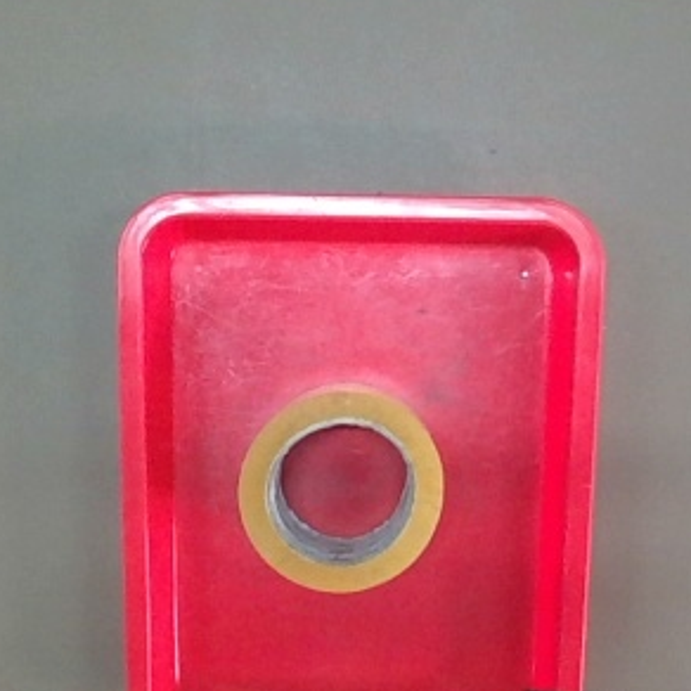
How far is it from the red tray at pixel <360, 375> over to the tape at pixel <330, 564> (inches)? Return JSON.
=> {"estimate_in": 4.4}
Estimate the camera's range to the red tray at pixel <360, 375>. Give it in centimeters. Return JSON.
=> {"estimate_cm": 53.9}
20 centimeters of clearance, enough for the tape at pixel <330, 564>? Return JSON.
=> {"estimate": true}
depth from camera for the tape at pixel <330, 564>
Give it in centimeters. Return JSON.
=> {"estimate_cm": 50.7}
